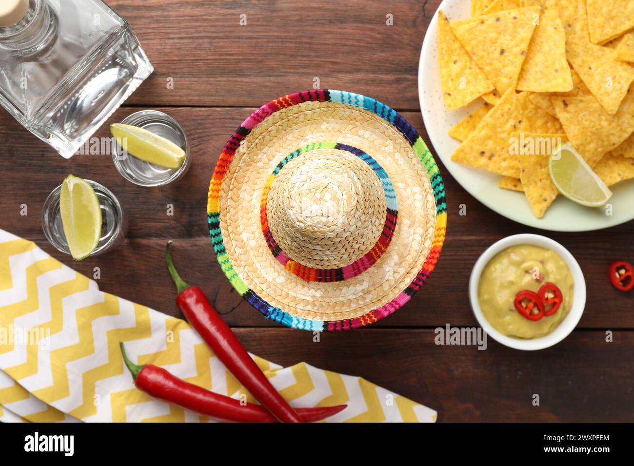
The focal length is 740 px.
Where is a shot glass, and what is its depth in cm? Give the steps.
Pixel: (108, 221)
Edges: (42, 219), (127, 222)
Size in pixels = √((127 - 42)² + (222 - 219)²) = 85 px
Actual size ≈ 5.5 cm
Distance from the camera = focal length × actual size / size in pixels = 740 × 5.5 / 85 = 47.9 cm
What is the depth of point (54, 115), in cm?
46.4
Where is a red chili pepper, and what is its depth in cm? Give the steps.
Pixel: (208, 398)
Edges: (132, 377), (336, 413)
Size in pixels = √((336 - 132)² + (413 - 377)²) = 207 px
Actual size ≈ 13.0 cm
Distance from the camera = focal length × actual size / size in pixels = 740 × 13.0 / 207 = 46.5 cm
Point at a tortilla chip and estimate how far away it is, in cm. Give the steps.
Pixel: (457, 69)
Edges: (438, 12), (468, 101)
Size in pixels = √((468 - 438)² + (101 - 12)²) = 94 px
Actual size ≈ 5.7 cm
Distance from the camera = focal length × actual size / size in pixels = 740 × 5.7 / 94 = 44.9 cm
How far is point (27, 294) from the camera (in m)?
0.470
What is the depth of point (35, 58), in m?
0.440
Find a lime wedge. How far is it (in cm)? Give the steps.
Pixel: (80, 216)
Edges: (75, 176), (85, 257)
Size in pixels = √((85 - 75)² + (257 - 176)²) = 82 px
Actual size ≈ 4.9 cm
Distance from the camera = focal length × actual size / size in pixels = 740 × 4.9 / 82 = 44.2 cm
